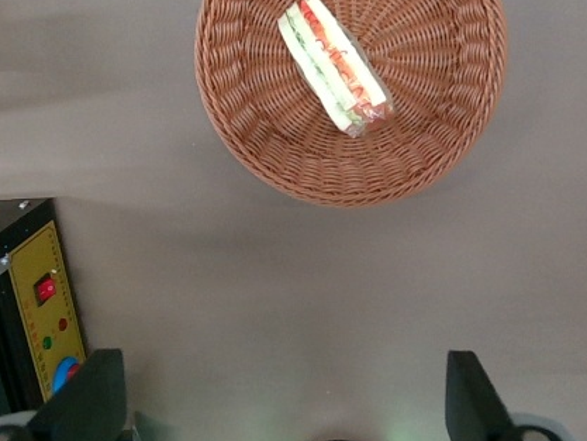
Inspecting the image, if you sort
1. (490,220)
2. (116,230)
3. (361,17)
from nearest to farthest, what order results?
(361,17), (490,220), (116,230)

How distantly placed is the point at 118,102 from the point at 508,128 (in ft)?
1.37

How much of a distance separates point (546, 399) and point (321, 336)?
0.994ft

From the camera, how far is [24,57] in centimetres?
57.8

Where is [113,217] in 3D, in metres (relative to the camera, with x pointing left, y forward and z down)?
(0.205, 0.640, -0.004)

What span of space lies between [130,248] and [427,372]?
0.39 metres

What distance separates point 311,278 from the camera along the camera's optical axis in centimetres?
65.2

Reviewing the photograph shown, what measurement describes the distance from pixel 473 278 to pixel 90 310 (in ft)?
1.52

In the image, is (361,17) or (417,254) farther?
(417,254)

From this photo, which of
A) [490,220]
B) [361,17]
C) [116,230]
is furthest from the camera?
[116,230]

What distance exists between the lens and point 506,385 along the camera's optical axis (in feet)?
2.26

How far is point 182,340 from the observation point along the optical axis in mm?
697

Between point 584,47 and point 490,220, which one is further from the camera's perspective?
point 490,220

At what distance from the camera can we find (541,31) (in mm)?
527

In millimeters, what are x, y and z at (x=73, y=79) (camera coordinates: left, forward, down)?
(231, 583, -149)

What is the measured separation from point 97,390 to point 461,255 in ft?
1.79

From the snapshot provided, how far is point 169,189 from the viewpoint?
24.51 inches

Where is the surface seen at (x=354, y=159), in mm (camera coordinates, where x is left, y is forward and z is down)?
(-65, 579, -65)

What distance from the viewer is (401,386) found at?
700 mm

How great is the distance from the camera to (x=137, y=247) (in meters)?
0.65

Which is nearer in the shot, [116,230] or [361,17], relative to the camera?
[361,17]

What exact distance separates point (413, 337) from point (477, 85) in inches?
12.59

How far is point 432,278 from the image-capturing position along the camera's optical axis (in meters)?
0.64
